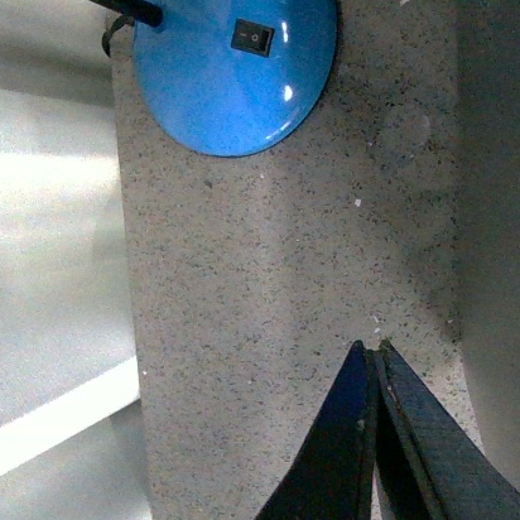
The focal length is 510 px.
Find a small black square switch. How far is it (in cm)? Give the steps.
Position in the image: (253, 37)
Edge pixels: (234, 33), (271, 42)
Size in pixels = sqrt((271 - 234)^2 + (42 - 33)^2) = 38 px
Real size ≈ 2.0 cm
Distance = focal length * real size / size in pixels = 510 * 2.0 / 38 = 26.8 cm
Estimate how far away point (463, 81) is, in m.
0.246
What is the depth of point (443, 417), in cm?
7.7
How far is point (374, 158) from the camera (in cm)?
27.9
